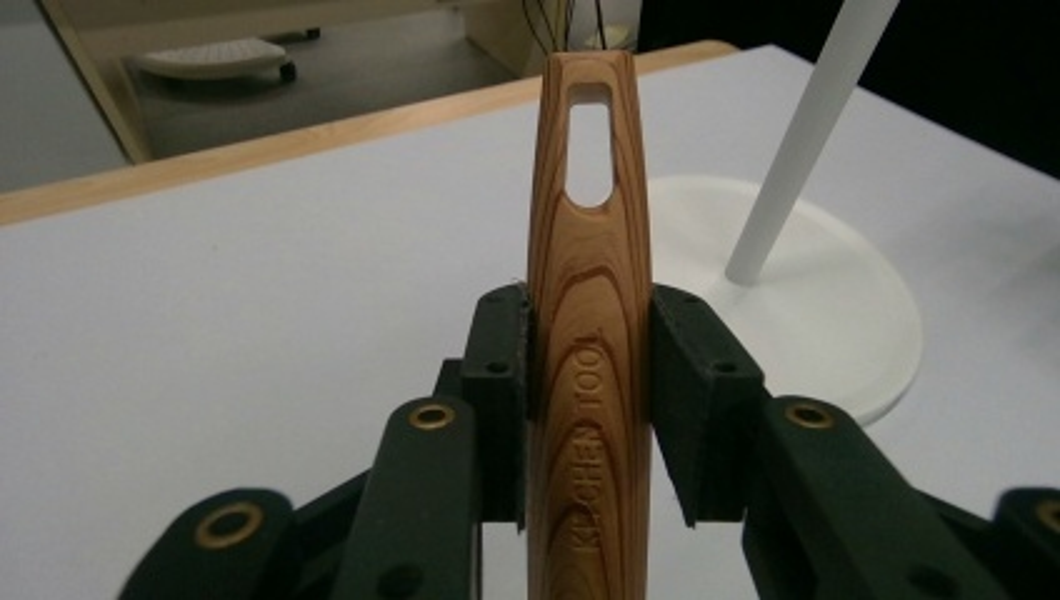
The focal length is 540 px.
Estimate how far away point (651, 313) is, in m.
0.10
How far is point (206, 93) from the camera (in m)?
1.75
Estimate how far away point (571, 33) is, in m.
1.89
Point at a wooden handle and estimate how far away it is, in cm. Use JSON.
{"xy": [588, 328], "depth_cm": 9.4}
